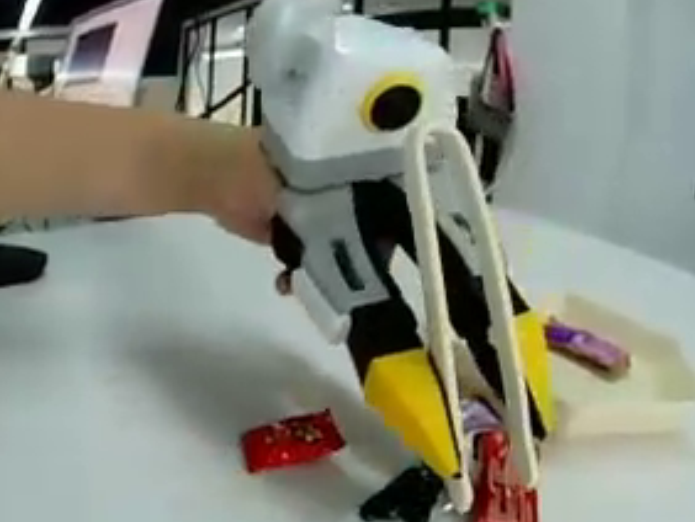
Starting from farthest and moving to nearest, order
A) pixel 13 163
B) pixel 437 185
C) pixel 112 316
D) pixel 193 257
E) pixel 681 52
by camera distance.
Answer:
pixel 681 52, pixel 193 257, pixel 112 316, pixel 13 163, pixel 437 185

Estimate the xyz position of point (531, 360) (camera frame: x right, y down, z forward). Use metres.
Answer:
(0.072, 0.036, 0.192)

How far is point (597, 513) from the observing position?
0.673 feet

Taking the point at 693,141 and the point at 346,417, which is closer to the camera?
the point at 346,417

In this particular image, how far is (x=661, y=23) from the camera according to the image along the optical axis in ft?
6.719

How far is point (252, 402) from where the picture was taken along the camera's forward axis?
0.891 feet

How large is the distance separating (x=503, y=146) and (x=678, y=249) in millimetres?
1058

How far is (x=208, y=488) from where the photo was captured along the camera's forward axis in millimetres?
198

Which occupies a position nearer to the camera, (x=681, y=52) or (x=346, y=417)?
(x=346, y=417)

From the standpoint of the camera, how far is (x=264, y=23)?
197 millimetres

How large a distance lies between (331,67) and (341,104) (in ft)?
0.049

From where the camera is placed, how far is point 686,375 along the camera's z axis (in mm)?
305

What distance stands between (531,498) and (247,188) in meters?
0.192

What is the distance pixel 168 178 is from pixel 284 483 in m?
0.175

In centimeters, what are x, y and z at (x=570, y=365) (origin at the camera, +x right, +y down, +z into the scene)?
(16.4, 6.9, 35.1)

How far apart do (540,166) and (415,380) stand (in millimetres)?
2635

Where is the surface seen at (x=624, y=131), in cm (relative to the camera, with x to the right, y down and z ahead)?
(134.3, -67.3, 223.6)

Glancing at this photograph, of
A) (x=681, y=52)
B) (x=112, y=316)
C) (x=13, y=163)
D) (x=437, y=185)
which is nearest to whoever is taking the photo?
(x=437, y=185)

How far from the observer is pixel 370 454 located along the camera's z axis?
23.6 cm

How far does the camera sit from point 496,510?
18.4cm

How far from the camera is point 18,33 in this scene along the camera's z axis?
4100mm

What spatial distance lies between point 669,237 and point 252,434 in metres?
2.593
